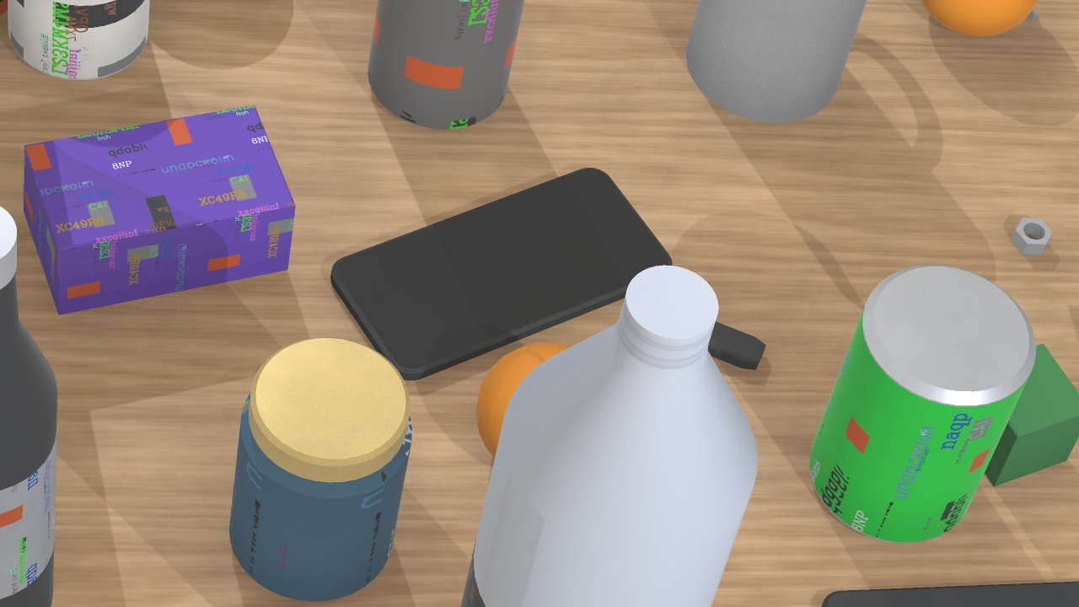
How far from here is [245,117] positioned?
1279 mm

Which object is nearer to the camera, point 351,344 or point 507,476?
point 507,476

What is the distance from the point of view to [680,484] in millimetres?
930

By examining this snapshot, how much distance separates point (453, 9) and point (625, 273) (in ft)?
0.473

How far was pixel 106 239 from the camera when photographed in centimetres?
122.4

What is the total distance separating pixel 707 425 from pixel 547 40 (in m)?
0.505

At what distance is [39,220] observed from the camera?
1252 mm

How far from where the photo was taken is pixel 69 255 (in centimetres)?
122.3

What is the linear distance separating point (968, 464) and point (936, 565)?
0.200ft

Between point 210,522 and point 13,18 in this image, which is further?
point 13,18

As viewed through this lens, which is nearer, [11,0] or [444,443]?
[444,443]

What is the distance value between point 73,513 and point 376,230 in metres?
0.209

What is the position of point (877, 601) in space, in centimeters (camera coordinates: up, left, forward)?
(-12.7, -14.5, 121.2)

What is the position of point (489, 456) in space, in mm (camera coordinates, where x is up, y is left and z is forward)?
(-67, 22, 1240)

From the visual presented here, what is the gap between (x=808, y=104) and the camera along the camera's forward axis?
1.386 m

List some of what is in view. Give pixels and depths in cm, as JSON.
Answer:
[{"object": "phone", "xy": [496, 272], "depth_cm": 129.4}, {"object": "bottle", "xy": [620, 465], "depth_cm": 92.5}]

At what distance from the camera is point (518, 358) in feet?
3.975

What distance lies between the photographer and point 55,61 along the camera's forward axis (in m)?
1.326
